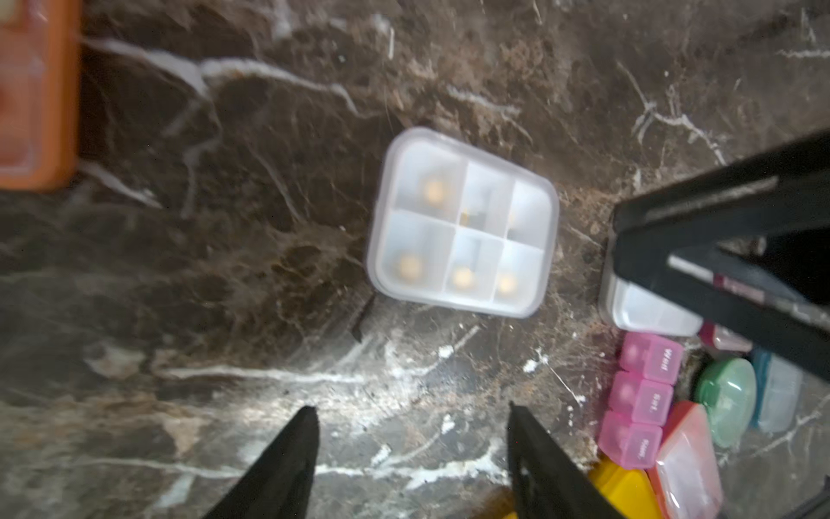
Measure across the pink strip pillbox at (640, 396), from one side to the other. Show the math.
Real size ≈ 2.8 cm
Edge pixels: (633, 421), (646, 379)
Apparent size = √((646 - 633)² + (421 - 379)²) = 44 px
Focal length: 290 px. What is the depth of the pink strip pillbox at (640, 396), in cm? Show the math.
Depth = focal length × real size / apparent size = 290 × 2.8 / 44 = 18.5 cm
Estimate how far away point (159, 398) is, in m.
0.113
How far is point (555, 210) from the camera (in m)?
0.158
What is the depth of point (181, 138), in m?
0.108
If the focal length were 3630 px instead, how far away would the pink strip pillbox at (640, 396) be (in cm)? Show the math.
Depth = focal length × real size / apparent size = 3630 × 2.8 / 44 = 231.0 cm
